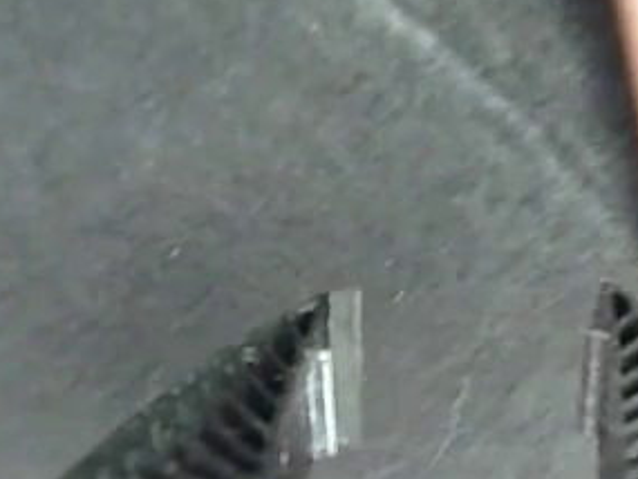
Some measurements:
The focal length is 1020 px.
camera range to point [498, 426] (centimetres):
17
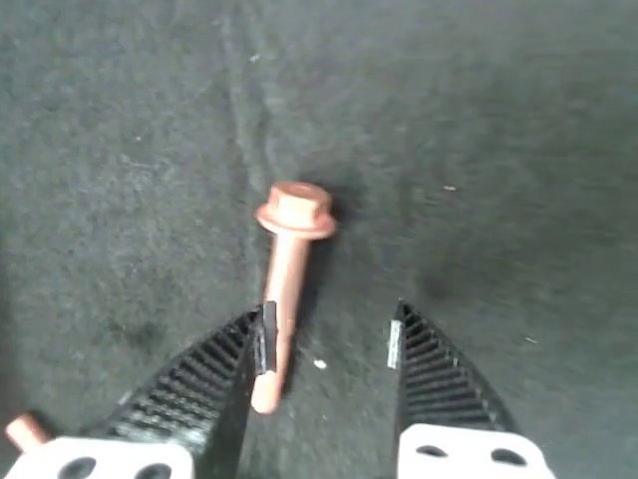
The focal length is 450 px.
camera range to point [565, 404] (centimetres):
16
